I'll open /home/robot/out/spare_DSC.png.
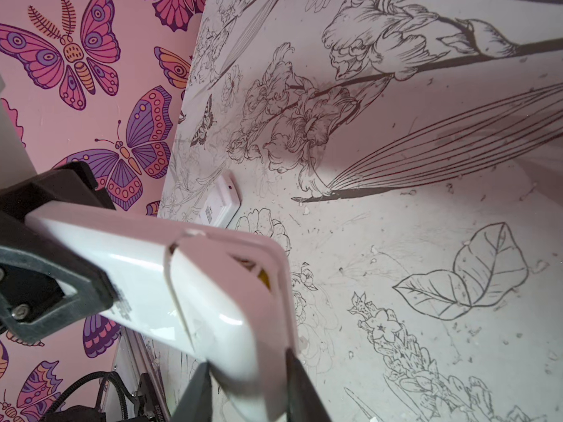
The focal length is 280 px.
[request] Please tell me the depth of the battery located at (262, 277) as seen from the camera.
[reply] From the lens, the battery located at (262, 277) is about 78 mm away.
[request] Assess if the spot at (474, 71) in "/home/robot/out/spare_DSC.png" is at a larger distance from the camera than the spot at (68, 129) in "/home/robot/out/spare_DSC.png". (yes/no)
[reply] No
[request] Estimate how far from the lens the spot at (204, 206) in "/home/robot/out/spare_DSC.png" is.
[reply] The camera sees the spot at (204, 206) in "/home/robot/out/spare_DSC.png" at a depth of 375 mm.
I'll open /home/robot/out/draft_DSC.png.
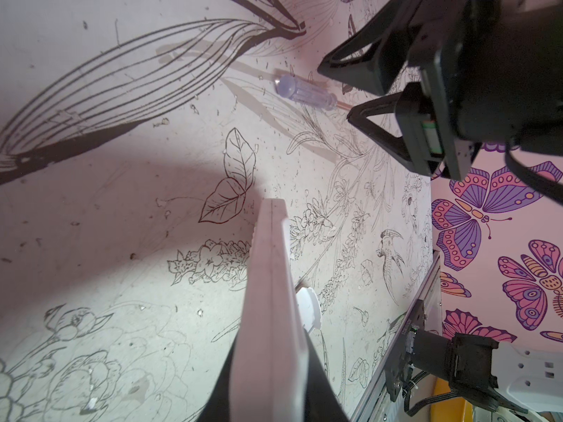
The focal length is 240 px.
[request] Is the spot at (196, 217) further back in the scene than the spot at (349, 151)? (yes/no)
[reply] No
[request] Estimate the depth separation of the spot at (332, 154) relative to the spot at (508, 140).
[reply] The spot at (332, 154) is farther from the camera than the spot at (508, 140) by 137 mm.
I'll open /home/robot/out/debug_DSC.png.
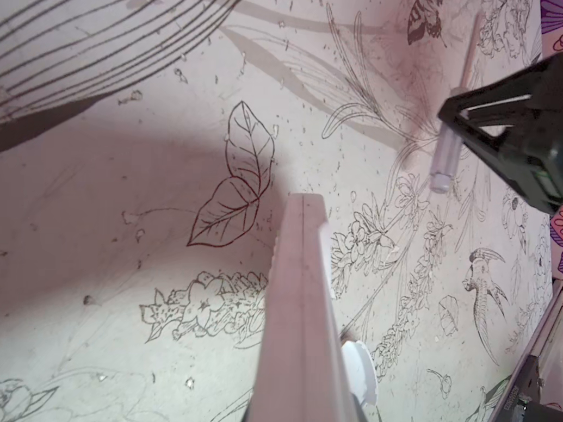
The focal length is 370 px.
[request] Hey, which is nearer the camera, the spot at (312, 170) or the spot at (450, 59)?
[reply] From the camera's viewpoint, the closer of the spot at (312, 170) and the spot at (450, 59) is the spot at (312, 170).
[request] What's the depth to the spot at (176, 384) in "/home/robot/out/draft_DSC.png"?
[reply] The camera sees the spot at (176, 384) in "/home/robot/out/draft_DSC.png" at a depth of 142 mm.
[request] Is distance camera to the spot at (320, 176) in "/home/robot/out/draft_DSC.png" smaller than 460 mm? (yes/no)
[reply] Yes
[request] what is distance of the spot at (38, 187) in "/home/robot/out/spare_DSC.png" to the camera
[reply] The distance from the camera to the spot at (38, 187) in "/home/robot/out/spare_DSC.png" is 129 mm.
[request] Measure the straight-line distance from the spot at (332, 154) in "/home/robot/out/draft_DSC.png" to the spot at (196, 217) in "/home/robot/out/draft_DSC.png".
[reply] Taking depth into account, the spot at (332, 154) in "/home/robot/out/draft_DSC.png" and the spot at (196, 217) in "/home/robot/out/draft_DSC.png" are 167 mm apart.
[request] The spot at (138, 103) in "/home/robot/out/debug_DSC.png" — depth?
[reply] The estimated depth of the spot at (138, 103) in "/home/robot/out/debug_DSC.png" from the camera is 142 mm.
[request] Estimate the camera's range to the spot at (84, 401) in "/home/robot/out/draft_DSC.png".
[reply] The spot at (84, 401) in "/home/robot/out/draft_DSC.png" appears at a camera distance of 109 mm.
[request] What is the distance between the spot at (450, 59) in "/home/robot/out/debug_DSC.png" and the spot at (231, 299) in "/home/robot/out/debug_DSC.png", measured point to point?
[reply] The estimated distance from the spot at (231, 299) in "/home/robot/out/debug_DSC.png" to the spot at (450, 59) in "/home/robot/out/debug_DSC.png" is 278 mm.
